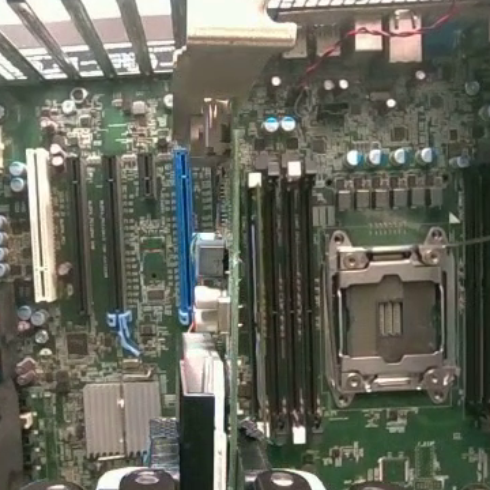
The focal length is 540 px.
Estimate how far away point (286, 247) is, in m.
0.306
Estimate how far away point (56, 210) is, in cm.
31.0
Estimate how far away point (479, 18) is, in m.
0.282
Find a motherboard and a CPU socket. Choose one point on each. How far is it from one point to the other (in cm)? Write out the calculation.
Motherboard: at (376, 199), depth ≈ 30.2 cm
CPU socket: at (388, 305), depth ≈ 30.8 cm
Gap in the image plane ≈ 6.1 cm
Depth gap = 30.8 - 30.2 = 0.6 cm
Straight-line distance = √(gap in the image plane² + depth gap²) = √(6.1² + 0.6²) = 6.1 cm
